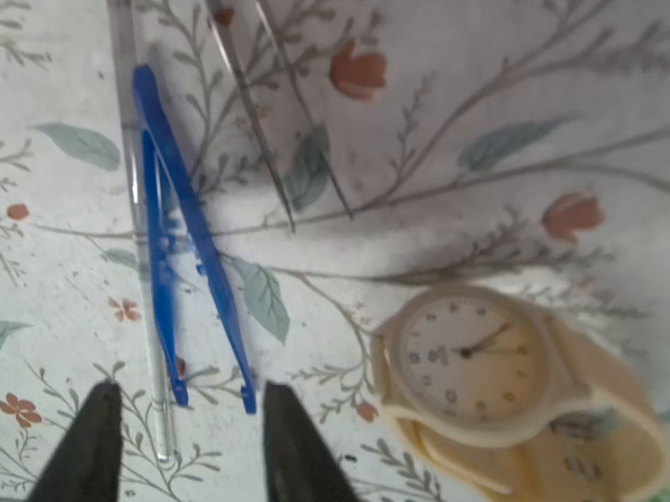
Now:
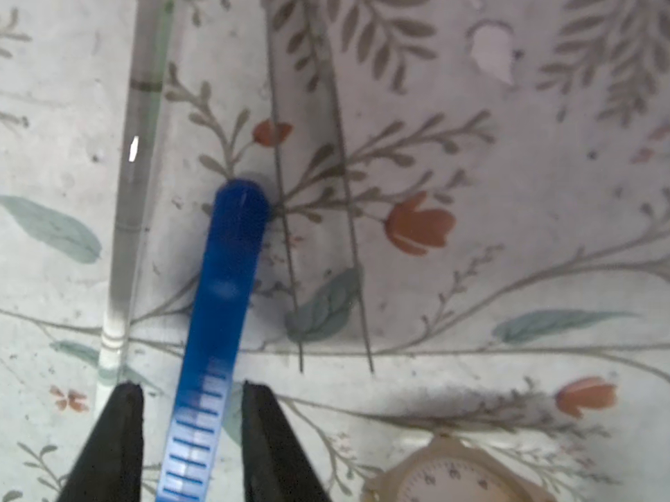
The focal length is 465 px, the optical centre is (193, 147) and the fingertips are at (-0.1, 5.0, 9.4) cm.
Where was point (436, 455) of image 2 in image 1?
[437, 297]
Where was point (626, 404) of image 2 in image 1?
[616, 218]
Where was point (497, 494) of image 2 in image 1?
[494, 318]
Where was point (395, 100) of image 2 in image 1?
out of view
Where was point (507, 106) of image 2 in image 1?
out of view
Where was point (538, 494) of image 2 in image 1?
[536, 313]
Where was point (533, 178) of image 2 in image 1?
[439, 2]
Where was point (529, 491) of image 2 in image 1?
[526, 310]
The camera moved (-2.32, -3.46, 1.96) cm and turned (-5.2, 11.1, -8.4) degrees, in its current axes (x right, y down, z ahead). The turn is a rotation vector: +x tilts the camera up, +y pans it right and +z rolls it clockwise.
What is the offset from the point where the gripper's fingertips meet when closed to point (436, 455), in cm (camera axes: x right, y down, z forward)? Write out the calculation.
Same point in image 1: (437, 297)
Lens distortion: small
With the camera's turn undone = (437, 297) rotated by (5.2, -11.1, 8.4) degrees = (309, 267)
Shift in y = 267 − 455 = -188 px
Pixels from centre = 267 − 147 = 120 px
Depth = (focal length × move down − pixels from centre × move ahead) ÷ shift = (465 × (-3.46) − 120 × 1.96) ÷ (-188) = (-1608.9 − 235.2) ÷ (-188) = -1844.1 ÷ (-188) = 9.8 cm
Right of the camera ≈ 5.1 cm
Down from the camera ≈ 6.1 cm
From the fingertips = (right, down, depth) − fingertips = (5.1, 6.1, 9.8) − (-0.1, 5.0, 9.4) = (5.2, 1.1, 0.4) cm
Would the fingertips close on that exact spot? no
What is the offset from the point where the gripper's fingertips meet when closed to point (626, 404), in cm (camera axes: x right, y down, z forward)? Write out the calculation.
Same point in image 1: (616, 218)
Lens distortion: small
With the camera's turn undone = (616, 218) rotated by (5.2, -11.1, 8.4) degrees = (461, 215)
Shift in y = 215 − 404 = -189 px
Pixels from centre = 215 − 147 = 68 px
Depth = (focal length × move down − pixels from centre × move ahead) ÷ shift = (465 × (-3.46) − 68 × 1.96) ÷ (-189) = (-1608.9 − 133.28) ÷ (-189) = -1742.18 ÷ (-189) = 9.2 cm
Right of the camera ≈ 8.6 cm
Down from the camera ≈ 4.8 cm
From the fingertips = (right, down, depth) − fingertips = (8.6, 4.8, 9.2) − (-0.1, 5.0, 9.4) = (8.7, -0.2, -0.2) cm
Would the fingertips close on that exact spot? no
